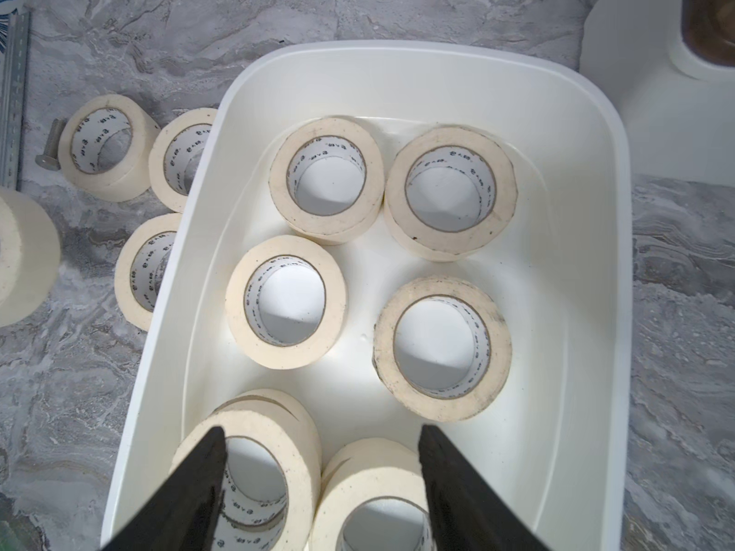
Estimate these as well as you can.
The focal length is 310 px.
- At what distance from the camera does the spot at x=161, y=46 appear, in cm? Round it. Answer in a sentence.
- The spot at x=161, y=46 has a depth from the camera of 38 centimeters.
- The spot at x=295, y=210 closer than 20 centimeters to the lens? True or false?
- false
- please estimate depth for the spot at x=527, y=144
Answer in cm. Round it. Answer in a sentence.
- From where the picture was taken, the spot at x=527, y=144 is about 32 centimeters away.
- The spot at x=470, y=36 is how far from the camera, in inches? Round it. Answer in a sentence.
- Seen from the camera, the spot at x=470, y=36 lies at a depth of 15 inches.
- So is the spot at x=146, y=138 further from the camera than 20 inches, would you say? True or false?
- false
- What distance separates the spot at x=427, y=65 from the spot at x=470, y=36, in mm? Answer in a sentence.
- The distance from the spot at x=427, y=65 to the spot at x=470, y=36 is 139 millimeters.
